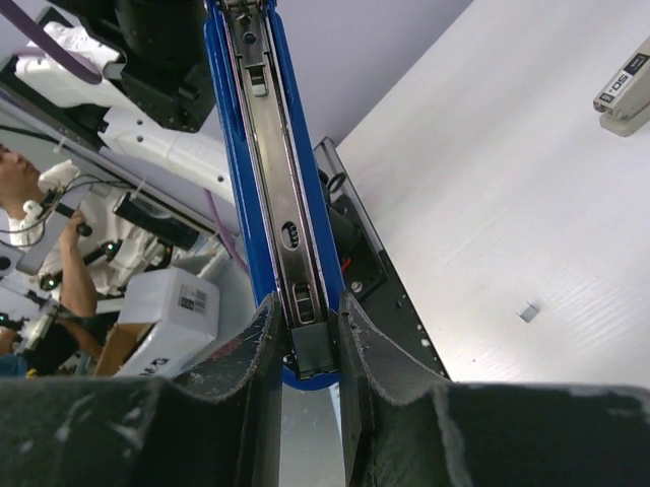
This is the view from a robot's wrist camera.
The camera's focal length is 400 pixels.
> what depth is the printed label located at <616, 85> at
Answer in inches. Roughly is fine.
Its depth is about 13 inches.
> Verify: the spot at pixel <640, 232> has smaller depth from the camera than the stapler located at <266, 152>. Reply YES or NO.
NO
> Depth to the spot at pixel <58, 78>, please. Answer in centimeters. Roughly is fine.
Roughly 35 centimeters from the viewpoint.
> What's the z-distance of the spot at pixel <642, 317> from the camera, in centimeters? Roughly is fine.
26 centimeters.
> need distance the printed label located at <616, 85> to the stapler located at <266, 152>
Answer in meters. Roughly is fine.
Somewhere around 0.33 meters.
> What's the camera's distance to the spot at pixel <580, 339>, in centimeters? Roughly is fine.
It's 28 centimeters away.
